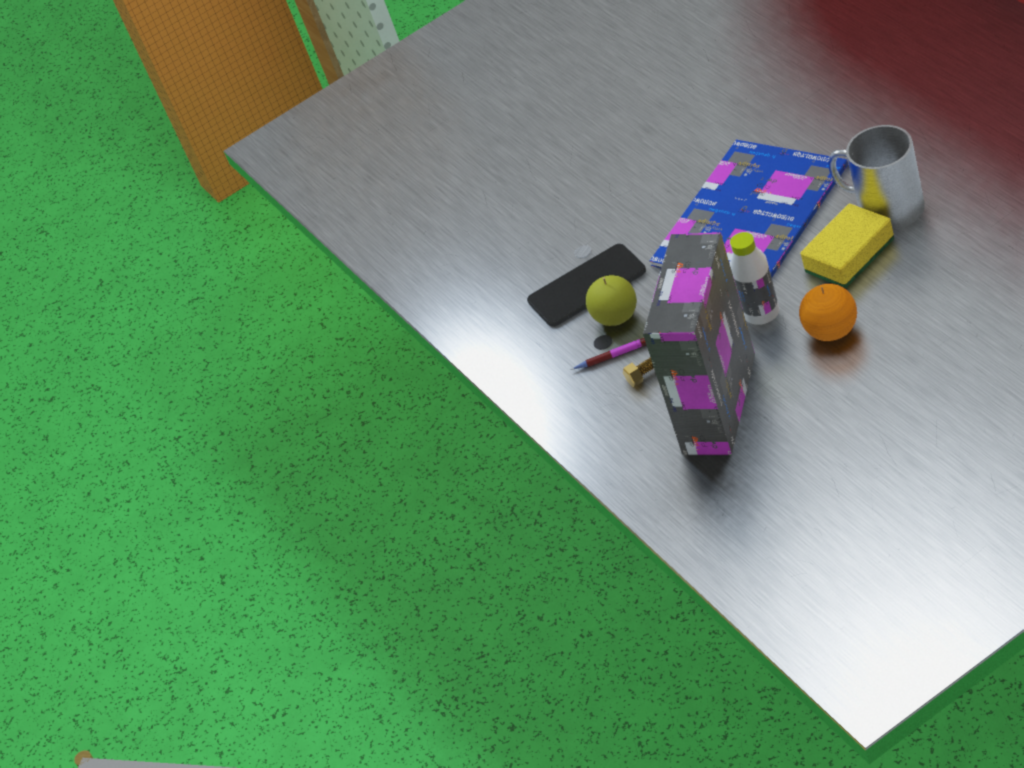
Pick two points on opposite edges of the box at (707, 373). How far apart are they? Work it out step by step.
Actual size ≈ 26.9 cm
Edges: (669, 239), (730, 453)
Apparent size = √((730 − 669)² + (453 − 239)²) = 223 px
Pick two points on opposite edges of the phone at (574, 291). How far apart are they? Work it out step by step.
Actual size ≈ 15.3 cm
Edges: (537, 313), (635, 256)
Apparent size = √((635 − 537)² + (313 − 256)²) = 113 px
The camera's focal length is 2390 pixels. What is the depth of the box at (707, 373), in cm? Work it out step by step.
Distance from the camera = focal length × actual size ÷ apparent size = 2390 × 26.9 ÷ 223 = 288.3 cm
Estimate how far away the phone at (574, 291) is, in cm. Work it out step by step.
Distance from the camera = focal length × actual size ÷ apparent size = 2390 × 15.3 ÷ 113 = 323.6 cm
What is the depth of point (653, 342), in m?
2.774
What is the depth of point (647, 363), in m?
3.012
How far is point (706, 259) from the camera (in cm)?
282.8
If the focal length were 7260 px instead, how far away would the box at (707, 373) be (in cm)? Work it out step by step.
Distance from the camera = focal length × actual size ÷ apparent size = 7260 × 26.9 ÷ 223 = 875.8 cm
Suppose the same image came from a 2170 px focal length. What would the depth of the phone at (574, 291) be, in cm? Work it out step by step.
Distance from the camera = focal length × actual size ÷ apparent size = 2170 × 15.3 ÷ 113 = 293.8 cm
